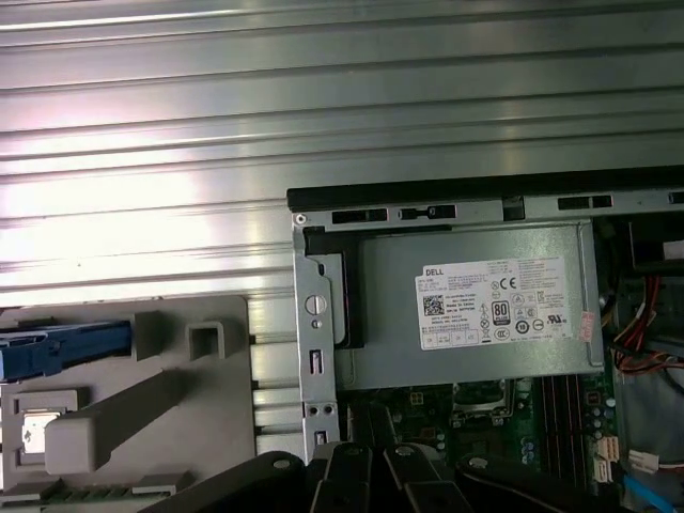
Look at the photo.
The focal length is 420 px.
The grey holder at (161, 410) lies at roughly 335 mm from the camera.
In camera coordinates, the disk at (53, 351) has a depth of 243 mm.
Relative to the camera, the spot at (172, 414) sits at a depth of 365 mm.
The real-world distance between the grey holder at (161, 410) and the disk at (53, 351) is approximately 116 mm.
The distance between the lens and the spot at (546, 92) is 384 mm.
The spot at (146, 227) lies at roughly 378 mm from the camera.
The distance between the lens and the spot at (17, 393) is 356 mm.
